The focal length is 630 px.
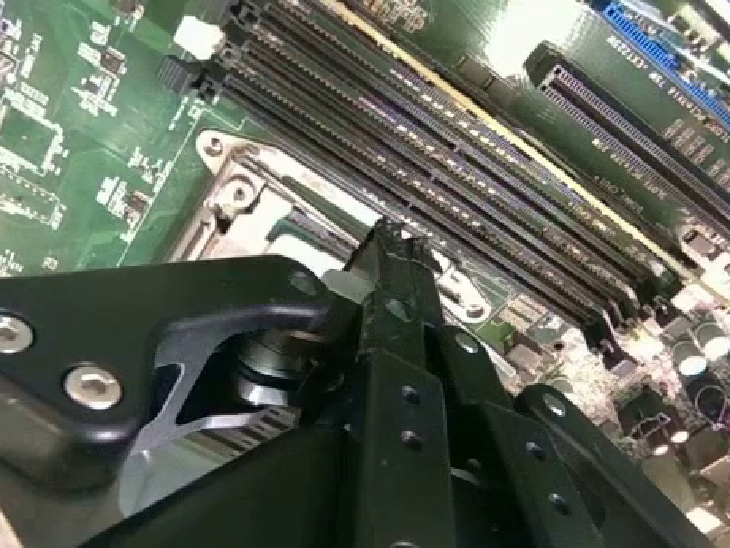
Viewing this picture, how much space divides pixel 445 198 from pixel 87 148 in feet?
0.334

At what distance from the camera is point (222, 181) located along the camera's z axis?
175mm

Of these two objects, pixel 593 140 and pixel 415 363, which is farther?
pixel 593 140

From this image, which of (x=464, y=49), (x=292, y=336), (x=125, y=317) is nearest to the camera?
(x=125, y=317)

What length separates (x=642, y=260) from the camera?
187mm

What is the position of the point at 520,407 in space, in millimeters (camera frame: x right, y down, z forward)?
(28, 25, 115)

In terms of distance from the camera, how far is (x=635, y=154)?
0.160m

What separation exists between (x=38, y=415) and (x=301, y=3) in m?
0.119

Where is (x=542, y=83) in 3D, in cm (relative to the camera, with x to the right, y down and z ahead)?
(4.2, -4.5, 15.2)

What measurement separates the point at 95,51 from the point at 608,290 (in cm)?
15.8

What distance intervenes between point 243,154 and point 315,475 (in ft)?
0.371

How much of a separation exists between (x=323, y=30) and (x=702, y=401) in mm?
161

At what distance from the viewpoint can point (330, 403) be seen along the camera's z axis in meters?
0.103

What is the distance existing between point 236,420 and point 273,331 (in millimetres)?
16

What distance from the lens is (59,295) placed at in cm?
7.9

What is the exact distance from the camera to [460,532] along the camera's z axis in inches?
3.12

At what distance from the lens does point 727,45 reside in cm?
8.8

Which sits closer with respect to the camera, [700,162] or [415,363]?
[415,363]

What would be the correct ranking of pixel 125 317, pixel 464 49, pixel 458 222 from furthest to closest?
1. pixel 458 222
2. pixel 464 49
3. pixel 125 317

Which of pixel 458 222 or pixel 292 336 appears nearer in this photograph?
pixel 292 336

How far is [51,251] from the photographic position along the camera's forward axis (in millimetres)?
196

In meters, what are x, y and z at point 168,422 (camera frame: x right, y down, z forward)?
(-0.030, 0.022, 0.093)

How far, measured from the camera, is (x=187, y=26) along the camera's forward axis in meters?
0.141
